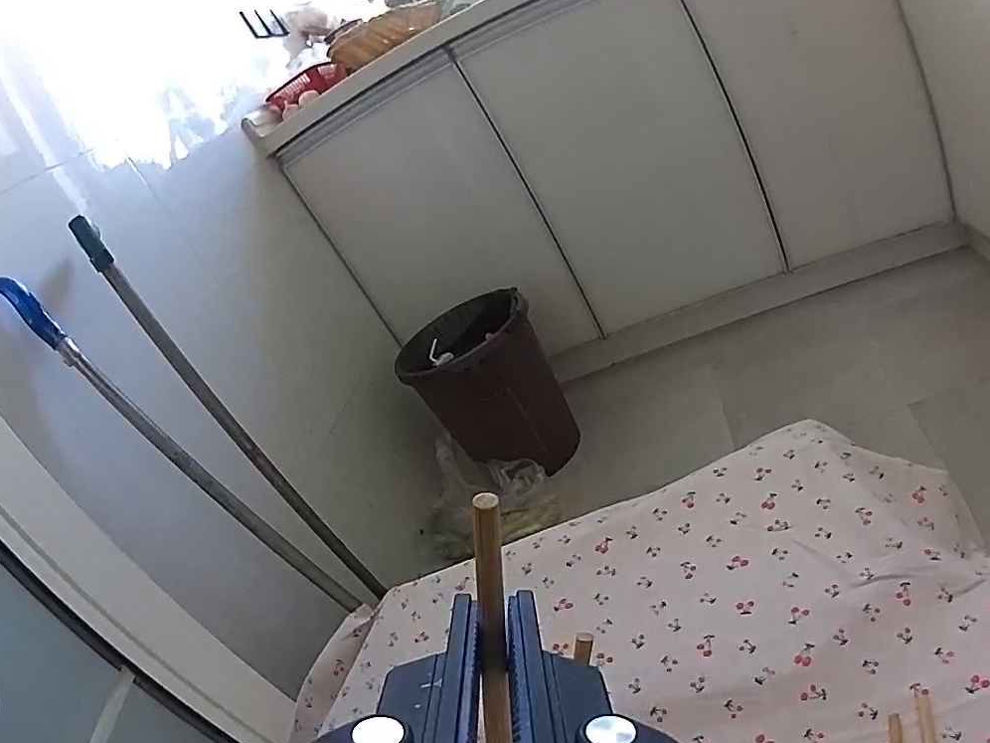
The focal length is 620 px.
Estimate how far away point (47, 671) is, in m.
0.373
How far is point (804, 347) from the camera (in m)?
1.021
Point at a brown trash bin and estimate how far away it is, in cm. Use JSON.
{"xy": [496, 397], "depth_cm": 100.5}
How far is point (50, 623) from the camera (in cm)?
39.3
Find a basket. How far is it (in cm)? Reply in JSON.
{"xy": [381, 33], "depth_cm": 94.3}
